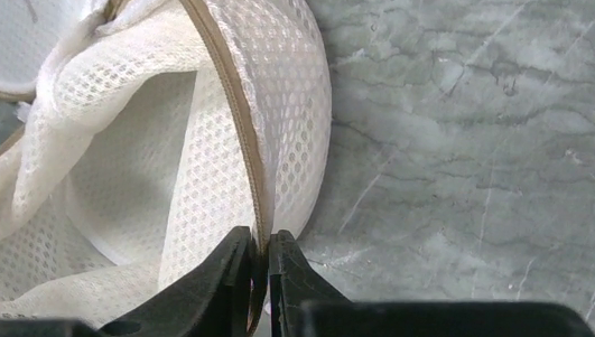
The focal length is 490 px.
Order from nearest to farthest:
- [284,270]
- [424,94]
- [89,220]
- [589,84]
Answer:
[284,270] → [589,84] → [424,94] → [89,220]

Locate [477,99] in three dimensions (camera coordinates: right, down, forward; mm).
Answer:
(67, -26, 183)

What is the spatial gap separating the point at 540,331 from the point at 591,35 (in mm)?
167

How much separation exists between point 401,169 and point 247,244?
0.087m

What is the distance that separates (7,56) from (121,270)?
0.462 feet

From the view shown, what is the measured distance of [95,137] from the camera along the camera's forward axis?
0.713 feet

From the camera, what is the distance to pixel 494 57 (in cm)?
17.9

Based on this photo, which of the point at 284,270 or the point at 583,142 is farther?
the point at 583,142

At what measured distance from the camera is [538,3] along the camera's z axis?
172 millimetres

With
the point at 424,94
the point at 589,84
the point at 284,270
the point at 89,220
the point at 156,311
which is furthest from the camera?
the point at 89,220

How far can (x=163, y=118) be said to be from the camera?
0.216 m

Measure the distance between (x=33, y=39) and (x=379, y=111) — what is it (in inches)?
7.41

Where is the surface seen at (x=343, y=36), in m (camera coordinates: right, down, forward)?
(0.018, -0.054, 0.200)

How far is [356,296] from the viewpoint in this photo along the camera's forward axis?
21.0cm

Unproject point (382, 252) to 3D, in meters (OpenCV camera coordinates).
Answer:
(0.035, 0.035, 0.203)

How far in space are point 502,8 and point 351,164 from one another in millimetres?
80

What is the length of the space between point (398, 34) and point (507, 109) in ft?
0.162

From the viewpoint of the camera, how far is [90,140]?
20.3cm

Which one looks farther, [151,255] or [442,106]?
[151,255]

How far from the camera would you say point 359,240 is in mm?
207

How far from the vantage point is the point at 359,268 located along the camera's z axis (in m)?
0.208

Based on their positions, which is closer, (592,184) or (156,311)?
(156,311)

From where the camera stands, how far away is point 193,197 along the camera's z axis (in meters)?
0.176
